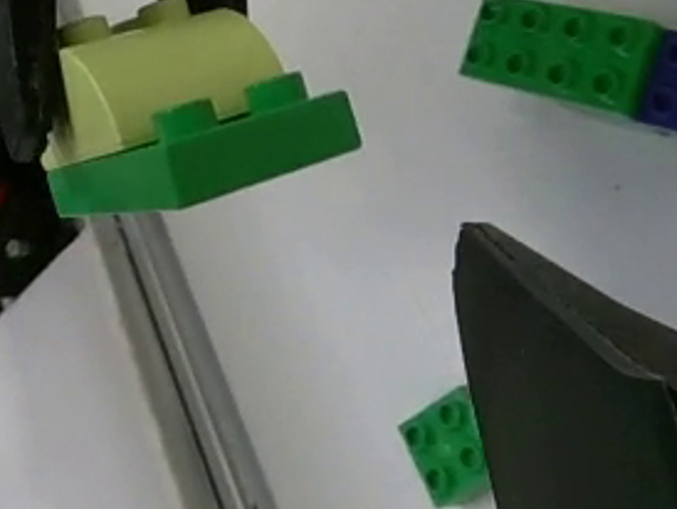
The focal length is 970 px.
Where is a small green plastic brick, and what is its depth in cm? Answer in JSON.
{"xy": [579, 55], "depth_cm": 31.5}
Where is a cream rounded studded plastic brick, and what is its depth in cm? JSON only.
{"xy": [171, 55], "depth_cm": 15.9}
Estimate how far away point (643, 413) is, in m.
0.080
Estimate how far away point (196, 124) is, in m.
0.141
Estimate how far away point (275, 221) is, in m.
0.443
